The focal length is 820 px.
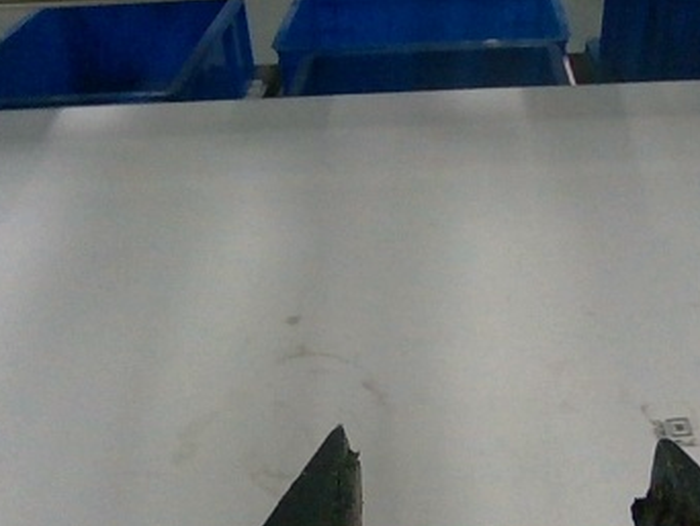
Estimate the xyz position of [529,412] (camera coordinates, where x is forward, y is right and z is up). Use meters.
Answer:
(0.305, 0.068, -0.057)

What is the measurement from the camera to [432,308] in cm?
35.0

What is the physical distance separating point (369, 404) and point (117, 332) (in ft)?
0.39

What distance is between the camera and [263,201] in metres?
0.42

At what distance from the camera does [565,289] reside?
0.35 metres

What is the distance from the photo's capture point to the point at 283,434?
311 mm

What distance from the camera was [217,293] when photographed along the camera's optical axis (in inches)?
14.64

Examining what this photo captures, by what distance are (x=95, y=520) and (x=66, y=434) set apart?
1.70 inches

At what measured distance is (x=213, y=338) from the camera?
35.2 cm

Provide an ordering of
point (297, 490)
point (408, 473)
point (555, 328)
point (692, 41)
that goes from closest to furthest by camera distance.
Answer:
1. point (297, 490)
2. point (408, 473)
3. point (555, 328)
4. point (692, 41)

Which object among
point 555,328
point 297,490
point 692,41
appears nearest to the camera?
point 297,490

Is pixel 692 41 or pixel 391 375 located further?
pixel 692 41

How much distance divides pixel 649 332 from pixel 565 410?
5.4 cm

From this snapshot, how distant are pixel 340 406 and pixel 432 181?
143 mm

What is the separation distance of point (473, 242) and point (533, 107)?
115mm

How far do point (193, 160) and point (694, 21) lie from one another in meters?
0.49

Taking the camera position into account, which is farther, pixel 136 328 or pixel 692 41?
pixel 692 41

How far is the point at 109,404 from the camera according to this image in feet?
1.09

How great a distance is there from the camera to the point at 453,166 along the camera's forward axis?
0.42 meters

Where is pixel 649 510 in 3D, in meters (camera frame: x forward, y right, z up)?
(0.096, 0.036, -0.030)

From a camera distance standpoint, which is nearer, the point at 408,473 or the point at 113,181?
the point at 408,473

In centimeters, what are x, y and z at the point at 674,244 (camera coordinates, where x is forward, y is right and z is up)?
(36.0, 14.7, 0.8)

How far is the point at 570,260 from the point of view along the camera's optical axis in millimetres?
361
